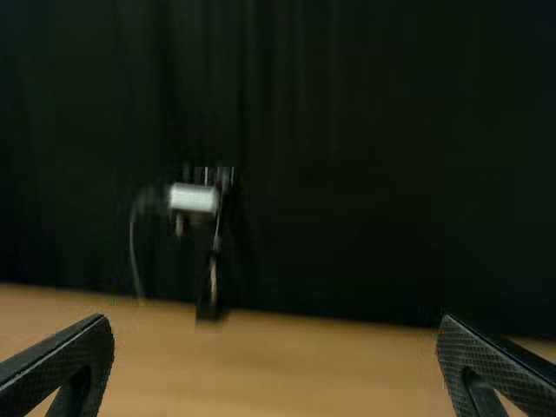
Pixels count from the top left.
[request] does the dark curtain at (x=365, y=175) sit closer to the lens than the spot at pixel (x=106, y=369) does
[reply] No.
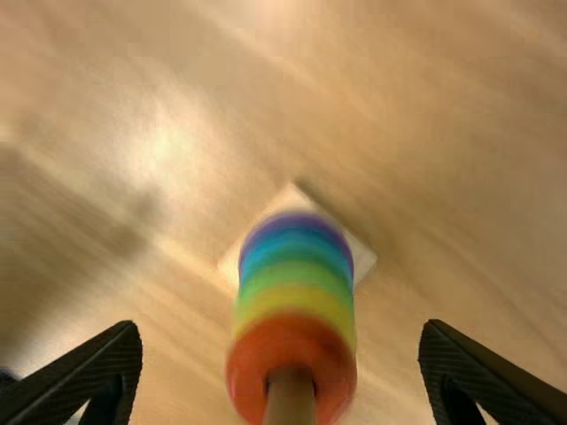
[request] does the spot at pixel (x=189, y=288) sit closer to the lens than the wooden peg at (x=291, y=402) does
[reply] No.
